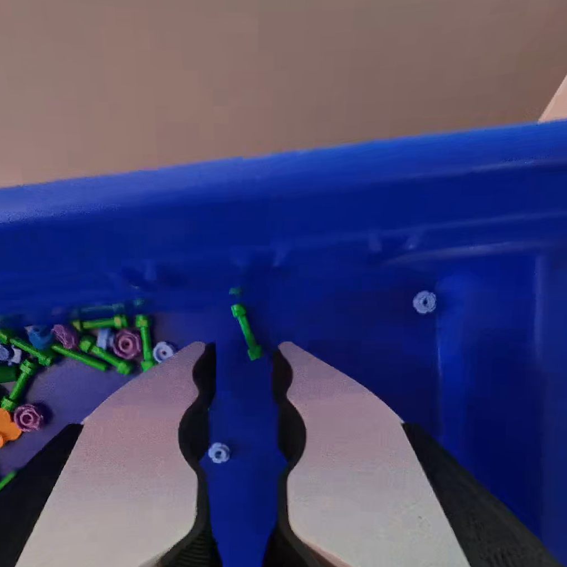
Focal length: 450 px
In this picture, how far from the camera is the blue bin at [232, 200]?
roughly 62 mm
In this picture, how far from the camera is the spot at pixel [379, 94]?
roughly 163 mm
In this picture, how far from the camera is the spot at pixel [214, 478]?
roughly 151 mm
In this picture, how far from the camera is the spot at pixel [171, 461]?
roughly 78 mm
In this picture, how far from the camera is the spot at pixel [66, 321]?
roughly 140 mm
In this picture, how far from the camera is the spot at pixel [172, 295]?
roughly 125 mm
